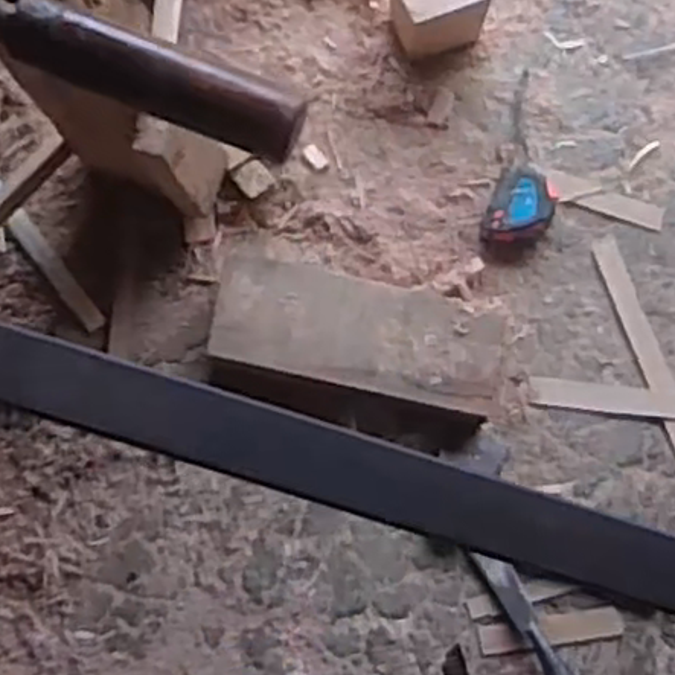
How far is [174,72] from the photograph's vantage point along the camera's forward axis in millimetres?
398

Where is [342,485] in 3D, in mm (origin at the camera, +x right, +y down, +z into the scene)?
(2, 53, 376)

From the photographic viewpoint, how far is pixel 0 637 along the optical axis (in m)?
1.081

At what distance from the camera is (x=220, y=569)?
111.6 centimetres

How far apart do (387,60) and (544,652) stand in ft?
2.243

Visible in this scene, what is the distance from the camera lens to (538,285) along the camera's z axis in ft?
3.846

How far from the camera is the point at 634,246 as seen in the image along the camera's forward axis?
46.26 inches

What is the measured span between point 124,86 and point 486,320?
74.4cm

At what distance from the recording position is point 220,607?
1109 mm

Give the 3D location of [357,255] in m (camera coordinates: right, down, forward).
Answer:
(0.024, -0.092, 1.179)

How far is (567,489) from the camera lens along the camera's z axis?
1120mm

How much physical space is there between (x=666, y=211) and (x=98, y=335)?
653 mm

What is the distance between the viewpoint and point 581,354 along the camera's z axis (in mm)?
1152

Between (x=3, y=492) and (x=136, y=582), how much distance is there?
0.166m

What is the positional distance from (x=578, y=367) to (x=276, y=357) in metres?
0.336

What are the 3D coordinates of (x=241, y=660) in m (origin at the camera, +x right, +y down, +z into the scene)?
(-0.099, 0.339, 1.097)

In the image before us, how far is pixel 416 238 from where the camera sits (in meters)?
1.185
